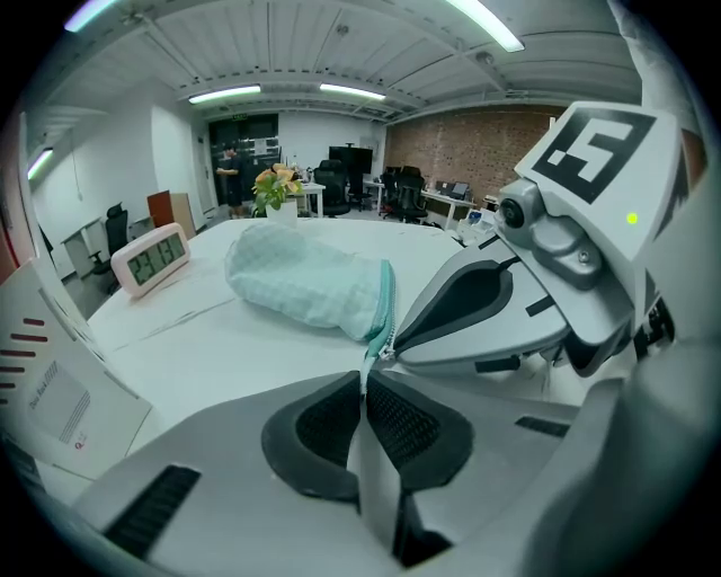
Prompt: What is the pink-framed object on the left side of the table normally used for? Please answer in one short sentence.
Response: It is normally used for displaying the time.

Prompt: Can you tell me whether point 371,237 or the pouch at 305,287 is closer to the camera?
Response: The pouch at 305,287 is closest.

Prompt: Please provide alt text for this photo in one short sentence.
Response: Robotic grippers hold the edge of a light teal fabric item in an office.

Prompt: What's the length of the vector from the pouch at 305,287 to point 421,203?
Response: approx 3.13 metres

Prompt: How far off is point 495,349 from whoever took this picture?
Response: About 0.07 metres from the camera.

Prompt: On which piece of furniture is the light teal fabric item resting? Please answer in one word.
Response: Table

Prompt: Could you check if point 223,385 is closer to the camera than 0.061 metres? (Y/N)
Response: N.

